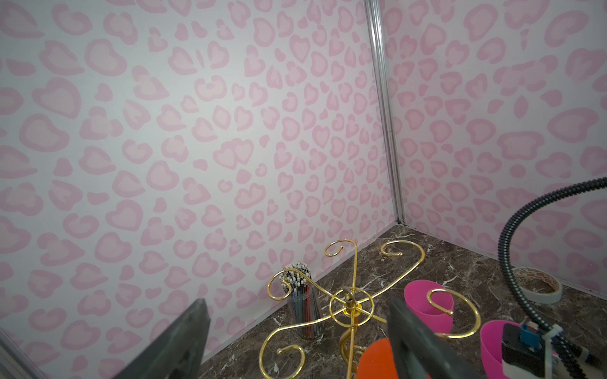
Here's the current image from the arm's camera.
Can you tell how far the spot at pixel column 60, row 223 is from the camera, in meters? approx. 0.470 m
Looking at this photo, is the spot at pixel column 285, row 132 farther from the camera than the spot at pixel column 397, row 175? no
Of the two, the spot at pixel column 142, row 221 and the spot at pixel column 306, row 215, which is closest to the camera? the spot at pixel column 142, row 221
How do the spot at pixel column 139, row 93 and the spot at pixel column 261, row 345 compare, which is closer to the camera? the spot at pixel column 139, row 93
